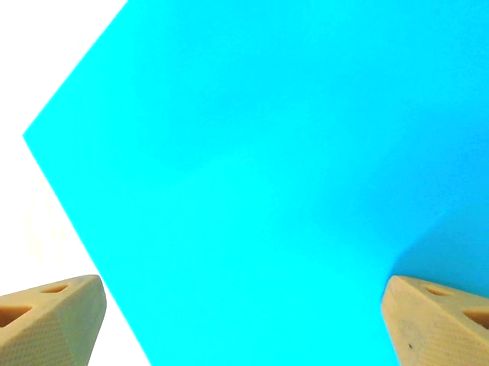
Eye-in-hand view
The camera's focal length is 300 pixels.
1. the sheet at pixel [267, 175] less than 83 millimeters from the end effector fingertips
Yes
